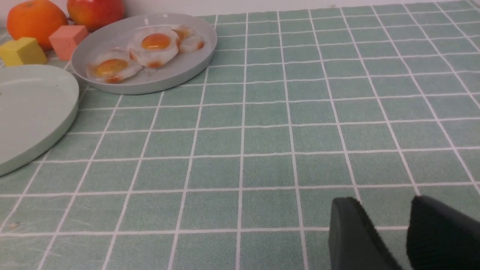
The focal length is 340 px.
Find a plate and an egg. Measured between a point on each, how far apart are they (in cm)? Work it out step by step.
Plate: pixel (152, 81), depth ~ 41.3 cm
Egg: pixel (152, 47), depth ~ 44.5 cm
Difference across the image ~ 5.0 cm
Depth difference = 44.5 - 41.3 = 3.2 cm
Straight-line distance = sqrt(difference across the image**2 + depth difference**2) = sqrt(5.0**2 + 3.2**2) = 5.9 cm
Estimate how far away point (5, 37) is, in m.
0.542
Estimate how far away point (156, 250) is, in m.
0.252
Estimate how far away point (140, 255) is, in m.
0.250
